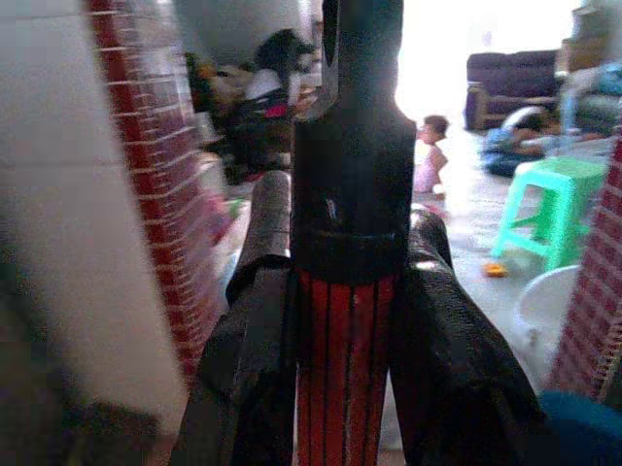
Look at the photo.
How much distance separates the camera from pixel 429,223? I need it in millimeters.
It's 107 millimeters away.
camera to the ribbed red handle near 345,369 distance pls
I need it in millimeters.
It's 81 millimeters away.
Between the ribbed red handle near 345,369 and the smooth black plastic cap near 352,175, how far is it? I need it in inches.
Estimated: 1.6 inches.
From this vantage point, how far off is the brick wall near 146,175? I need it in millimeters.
It's 672 millimeters away.
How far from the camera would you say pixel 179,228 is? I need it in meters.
Estimated at 0.746 meters.
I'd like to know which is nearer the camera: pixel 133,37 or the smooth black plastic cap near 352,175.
The smooth black plastic cap near 352,175 is nearer the lens.
